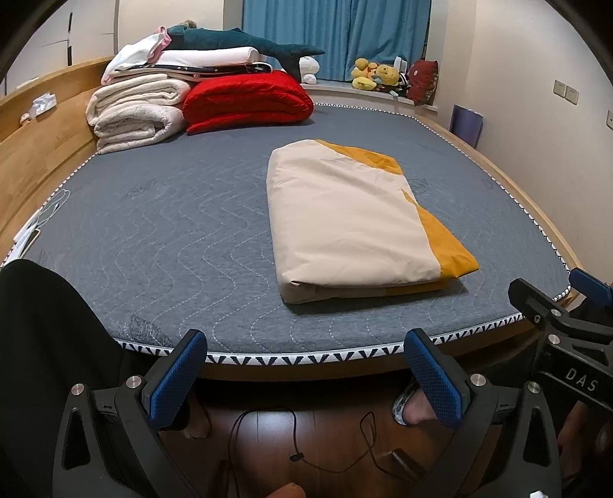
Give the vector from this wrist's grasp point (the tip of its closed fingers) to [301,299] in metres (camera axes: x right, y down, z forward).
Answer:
(-0.004, 0.018, 0.175)

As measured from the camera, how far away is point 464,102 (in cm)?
108.1

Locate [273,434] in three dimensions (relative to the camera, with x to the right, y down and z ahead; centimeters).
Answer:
(-7.7, 43.7, 46.4)

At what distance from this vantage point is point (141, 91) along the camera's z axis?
663 mm

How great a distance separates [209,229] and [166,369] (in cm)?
38.0

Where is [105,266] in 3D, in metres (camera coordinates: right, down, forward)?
(-0.385, 0.013, 0.334)

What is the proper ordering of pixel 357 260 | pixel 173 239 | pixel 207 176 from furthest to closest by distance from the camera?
pixel 207 176 > pixel 173 239 > pixel 357 260

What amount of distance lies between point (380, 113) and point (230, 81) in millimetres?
954

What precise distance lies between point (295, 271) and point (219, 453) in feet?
1.78

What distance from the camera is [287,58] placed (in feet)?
2.62

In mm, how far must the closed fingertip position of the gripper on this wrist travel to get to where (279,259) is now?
182

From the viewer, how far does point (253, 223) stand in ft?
1.43

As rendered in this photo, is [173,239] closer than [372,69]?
Yes

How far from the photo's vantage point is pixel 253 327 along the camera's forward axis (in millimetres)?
291

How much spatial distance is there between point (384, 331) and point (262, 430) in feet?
1.42

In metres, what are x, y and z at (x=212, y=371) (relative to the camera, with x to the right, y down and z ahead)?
(-0.124, 0.149, 0.271)

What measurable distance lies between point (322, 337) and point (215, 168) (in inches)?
21.59

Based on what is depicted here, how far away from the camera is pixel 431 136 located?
39.62 inches

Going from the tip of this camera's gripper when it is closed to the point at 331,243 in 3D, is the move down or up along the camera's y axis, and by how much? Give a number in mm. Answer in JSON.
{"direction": "up", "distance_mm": 56}

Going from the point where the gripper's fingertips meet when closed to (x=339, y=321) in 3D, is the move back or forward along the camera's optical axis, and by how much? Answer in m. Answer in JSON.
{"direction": "forward", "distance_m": 0.174}

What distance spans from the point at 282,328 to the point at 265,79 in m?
0.96

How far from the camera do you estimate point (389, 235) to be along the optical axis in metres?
0.32

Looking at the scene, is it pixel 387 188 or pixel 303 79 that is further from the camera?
pixel 303 79

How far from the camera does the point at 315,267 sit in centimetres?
27.6

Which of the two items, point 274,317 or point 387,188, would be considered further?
point 387,188

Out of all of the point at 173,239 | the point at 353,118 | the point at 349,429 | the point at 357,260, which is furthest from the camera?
the point at 353,118

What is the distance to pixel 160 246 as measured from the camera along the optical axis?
0.38 m
